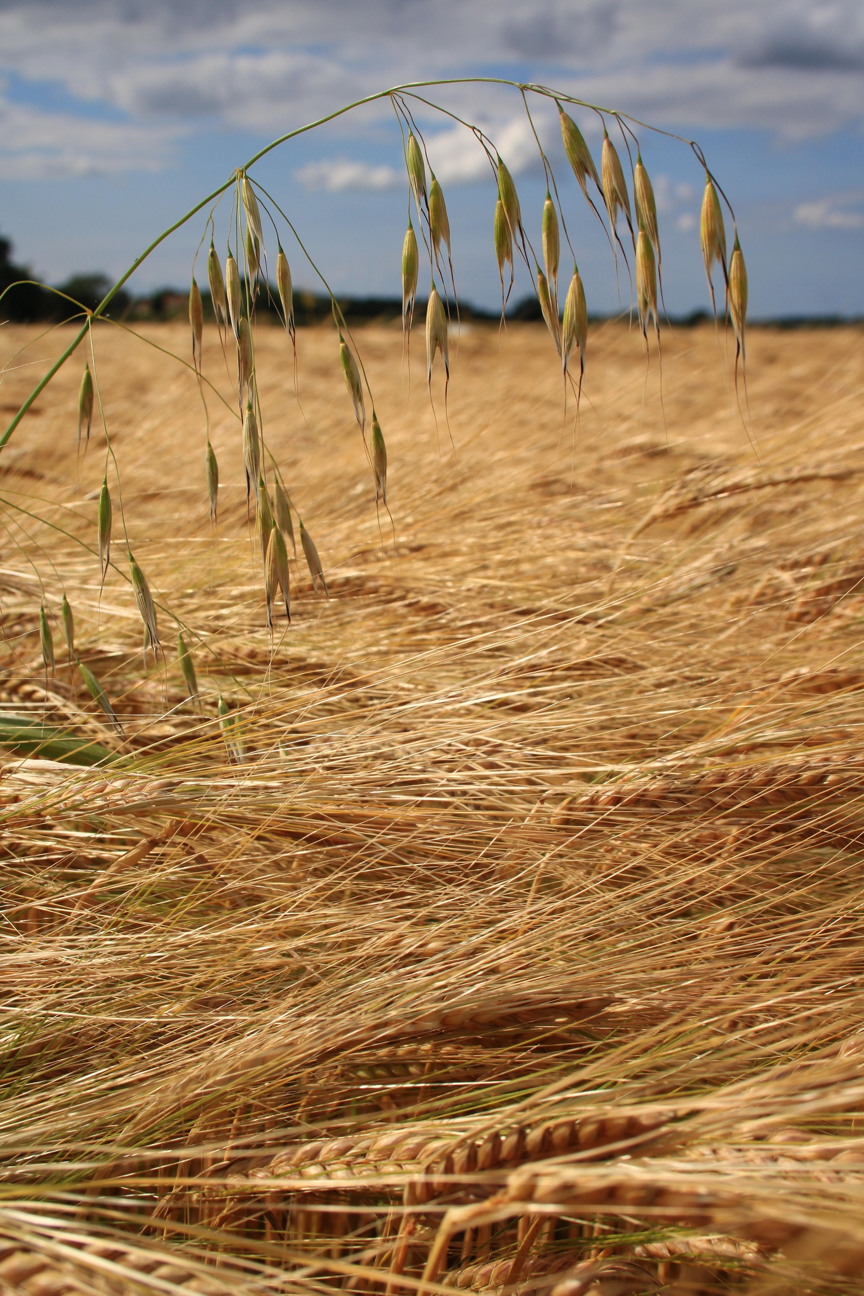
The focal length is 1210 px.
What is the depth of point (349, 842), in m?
0.254
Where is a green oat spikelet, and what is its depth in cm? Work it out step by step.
Pixel: (713, 235)
Opposite edges: (706, 171), (715, 318)
Span in pixels = sqrt((715 - 706)^2 + (318 - 171)^2) = 147 px
True span ≈ 2.9 cm
Depth = focal length * true span / span in pixels = 1210 * 2.9 / 147 = 23.9 cm
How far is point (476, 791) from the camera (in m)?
0.272
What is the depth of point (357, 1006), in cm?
21.0
